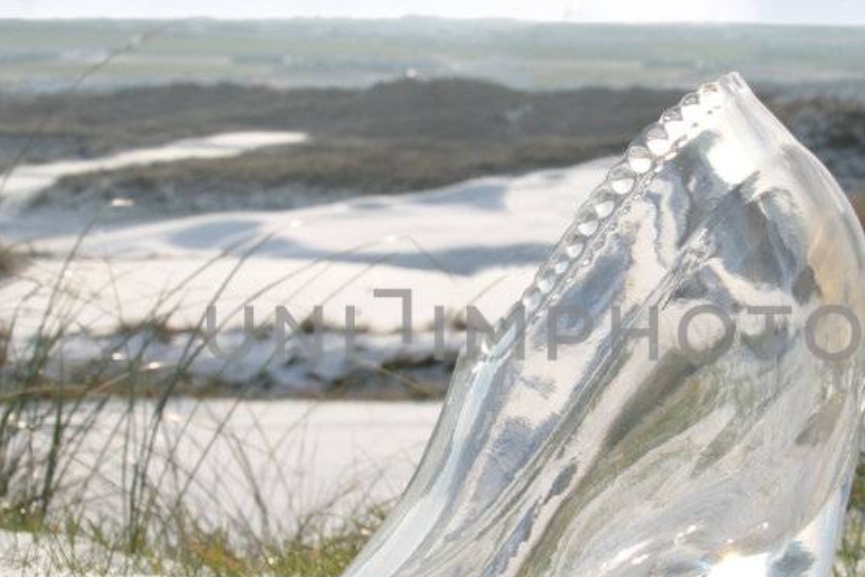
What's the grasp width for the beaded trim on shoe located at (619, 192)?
0.7 centimeters
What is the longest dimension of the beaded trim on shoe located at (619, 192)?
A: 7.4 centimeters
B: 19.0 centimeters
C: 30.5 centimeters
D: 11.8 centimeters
A
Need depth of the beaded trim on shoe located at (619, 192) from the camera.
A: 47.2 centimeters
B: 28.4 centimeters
A
